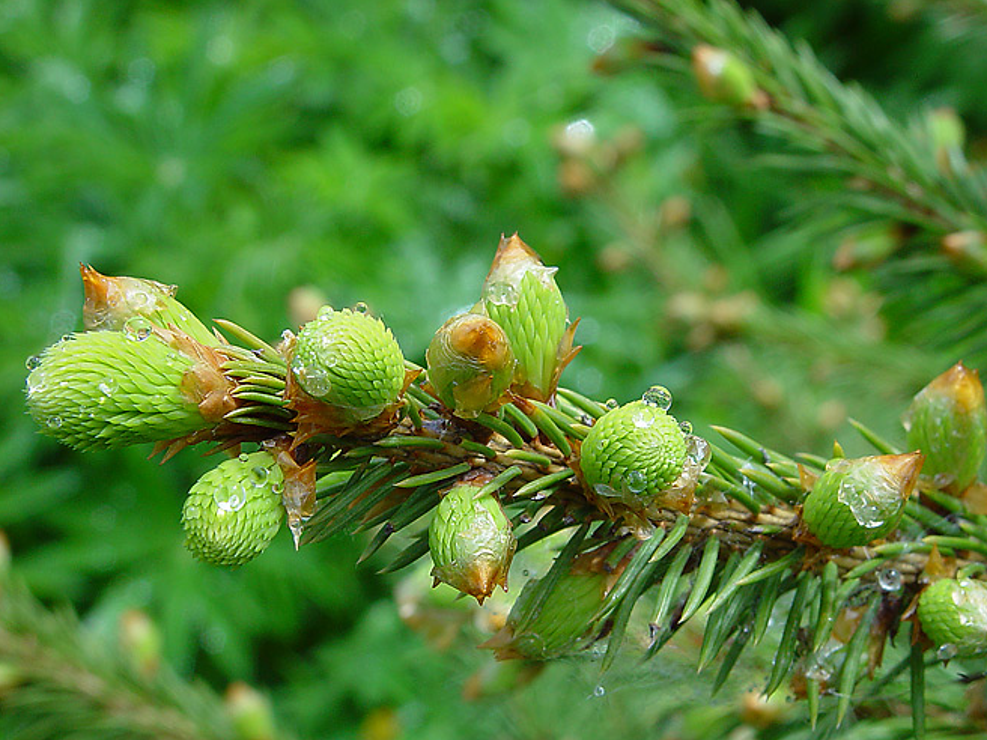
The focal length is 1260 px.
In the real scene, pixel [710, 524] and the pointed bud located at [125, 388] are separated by 0.069 m, point to point.
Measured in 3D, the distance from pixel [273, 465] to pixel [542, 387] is 0.032 m.
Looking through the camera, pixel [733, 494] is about 0.146 m away.
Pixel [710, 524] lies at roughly 0.149 m from the camera.
